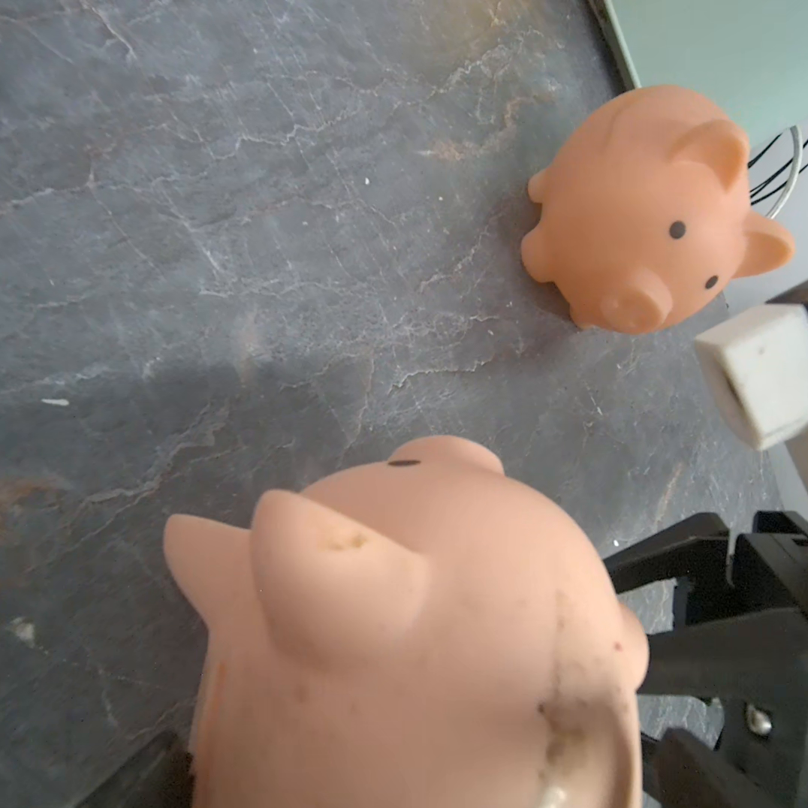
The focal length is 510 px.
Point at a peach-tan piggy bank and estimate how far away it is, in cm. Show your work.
Location: (648, 233)
Edge pixels: (589, 117), (696, 311)
Span in pixels = sqrt((696 - 589)^2 + (311 - 117)^2) = 222 px
Actual span: about 10.8 cm
Distance = focal length * actual span / span in pixels = 510 * 10.8 / 222 = 24.8 cm
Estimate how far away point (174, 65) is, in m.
0.169
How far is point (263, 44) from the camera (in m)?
0.195
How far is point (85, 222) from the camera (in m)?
0.142
